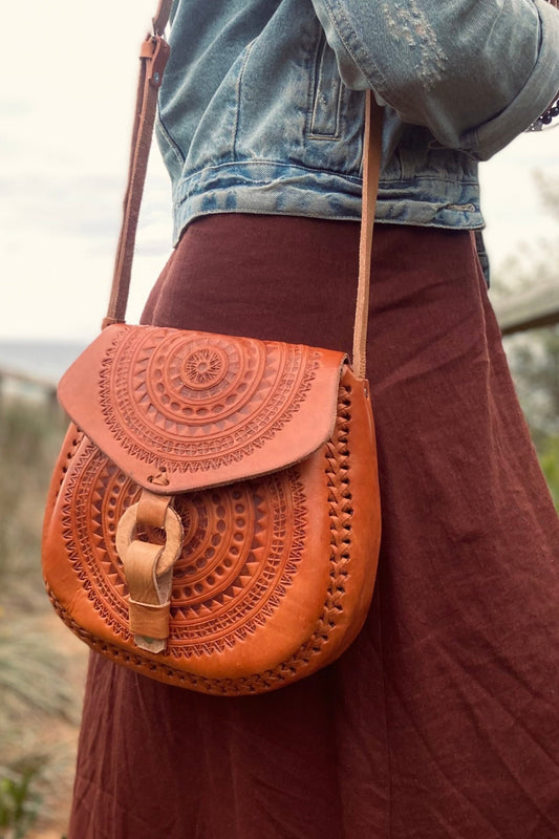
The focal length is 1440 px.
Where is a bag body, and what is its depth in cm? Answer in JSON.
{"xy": [213, 507], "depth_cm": 98.1}
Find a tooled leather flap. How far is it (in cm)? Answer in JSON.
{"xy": [201, 404], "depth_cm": 99.7}
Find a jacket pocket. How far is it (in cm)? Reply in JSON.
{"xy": [325, 94], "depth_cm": 100.9}
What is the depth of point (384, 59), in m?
0.927
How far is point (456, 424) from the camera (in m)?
1.003
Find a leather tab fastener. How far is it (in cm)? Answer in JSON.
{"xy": [150, 567], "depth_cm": 97.0}
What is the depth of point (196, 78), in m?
1.073
